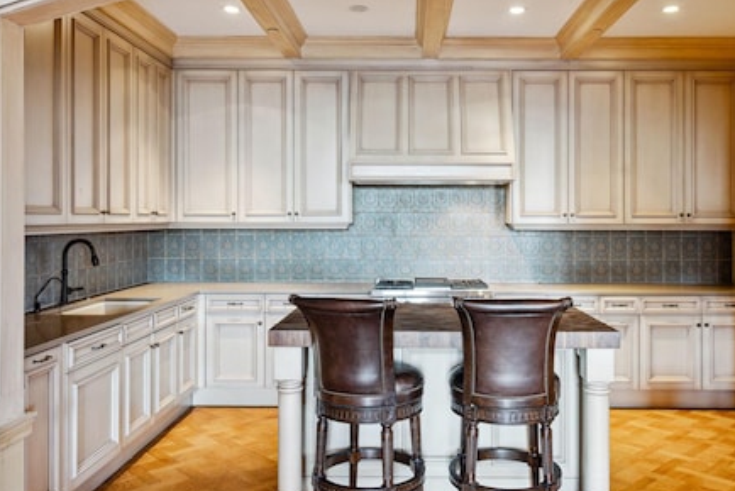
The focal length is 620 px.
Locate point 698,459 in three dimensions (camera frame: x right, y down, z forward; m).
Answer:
(1.90, 1.23, 3.45)

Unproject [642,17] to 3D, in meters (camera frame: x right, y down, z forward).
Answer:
(1.85, -1.53, 3.97)

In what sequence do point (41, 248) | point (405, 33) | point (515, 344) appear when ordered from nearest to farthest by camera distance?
point (515, 344) → point (41, 248) → point (405, 33)

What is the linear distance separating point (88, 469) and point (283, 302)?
1787 millimetres

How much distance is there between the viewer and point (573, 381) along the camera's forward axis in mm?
2865

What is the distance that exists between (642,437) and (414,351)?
1.91 meters

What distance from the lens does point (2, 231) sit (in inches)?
90.5

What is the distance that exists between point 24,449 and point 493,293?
9.78 feet

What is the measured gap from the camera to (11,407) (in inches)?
93.1

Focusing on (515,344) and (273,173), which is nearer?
(515,344)

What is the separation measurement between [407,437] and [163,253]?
3.02 meters

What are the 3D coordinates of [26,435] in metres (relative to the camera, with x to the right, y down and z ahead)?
(-1.29, 0.72, 2.48)

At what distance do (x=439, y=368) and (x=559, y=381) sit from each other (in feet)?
1.84

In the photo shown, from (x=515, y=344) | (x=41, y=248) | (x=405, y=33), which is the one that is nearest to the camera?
(x=515, y=344)

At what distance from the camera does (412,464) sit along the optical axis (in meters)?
2.73

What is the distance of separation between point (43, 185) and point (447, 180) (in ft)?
8.58

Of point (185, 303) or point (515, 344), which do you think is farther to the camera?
point (185, 303)

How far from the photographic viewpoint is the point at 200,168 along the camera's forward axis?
4.88 metres

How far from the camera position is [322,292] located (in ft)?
15.4

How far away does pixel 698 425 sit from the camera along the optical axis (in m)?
4.03

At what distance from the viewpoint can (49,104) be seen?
327cm

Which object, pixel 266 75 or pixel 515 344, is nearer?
pixel 515 344

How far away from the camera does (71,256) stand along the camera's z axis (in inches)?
160
